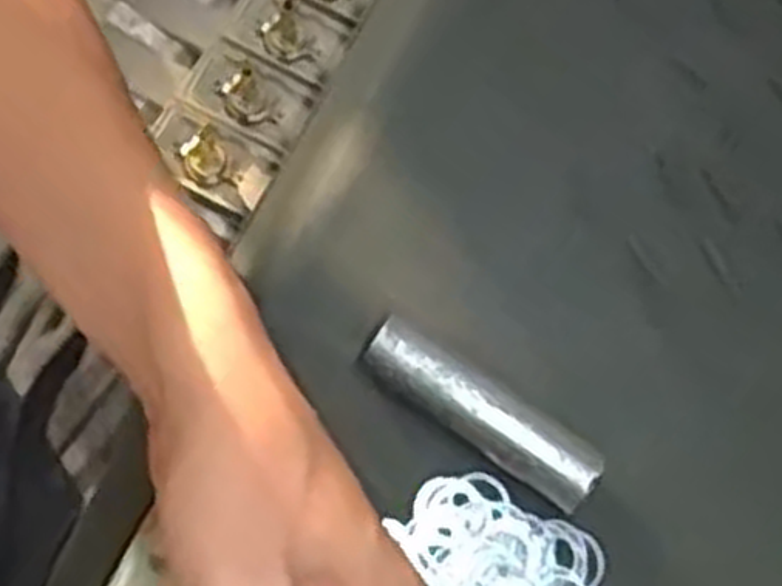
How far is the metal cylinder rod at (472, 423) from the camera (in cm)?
42.8
